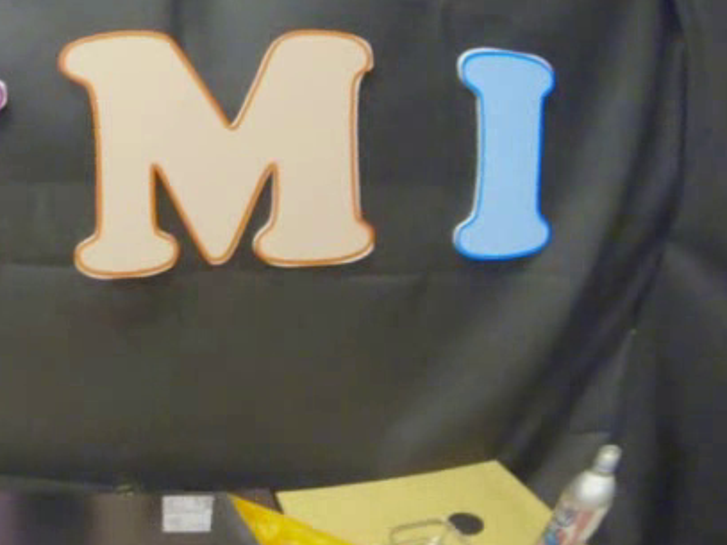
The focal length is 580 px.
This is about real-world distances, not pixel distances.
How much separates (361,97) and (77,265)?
1.327 ft

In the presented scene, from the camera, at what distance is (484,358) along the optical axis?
819 millimetres

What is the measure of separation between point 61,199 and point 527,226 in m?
0.605

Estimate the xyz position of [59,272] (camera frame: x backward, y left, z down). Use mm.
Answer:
(-595, 340, -1)

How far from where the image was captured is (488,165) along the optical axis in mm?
752

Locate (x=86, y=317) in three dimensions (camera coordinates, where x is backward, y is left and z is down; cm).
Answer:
(-61.7, 31.6, 6.0)

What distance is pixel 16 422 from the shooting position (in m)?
0.618

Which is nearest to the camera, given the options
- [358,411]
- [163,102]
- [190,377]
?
[163,102]

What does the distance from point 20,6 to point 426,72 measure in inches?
19.34

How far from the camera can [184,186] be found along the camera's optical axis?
2.028ft

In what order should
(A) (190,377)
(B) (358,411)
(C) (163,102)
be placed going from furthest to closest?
(B) (358,411) → (A) (190,377) → (C) (163,102)

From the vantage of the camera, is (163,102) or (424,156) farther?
(424,156)

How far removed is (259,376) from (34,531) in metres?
0.395

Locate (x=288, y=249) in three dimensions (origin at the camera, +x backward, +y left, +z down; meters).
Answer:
(-0.677, 0.087, -0.030)

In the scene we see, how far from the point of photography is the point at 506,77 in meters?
0.737

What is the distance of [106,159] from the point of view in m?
0.581

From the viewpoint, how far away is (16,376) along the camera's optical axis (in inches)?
23.84

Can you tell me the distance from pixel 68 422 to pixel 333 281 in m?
0.386

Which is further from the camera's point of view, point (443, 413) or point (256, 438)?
point (443, 413)

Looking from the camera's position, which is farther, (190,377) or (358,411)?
(358,411)

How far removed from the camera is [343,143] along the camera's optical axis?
0.673m

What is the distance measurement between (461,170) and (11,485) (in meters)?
0.763

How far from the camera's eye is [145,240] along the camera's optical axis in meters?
0.616
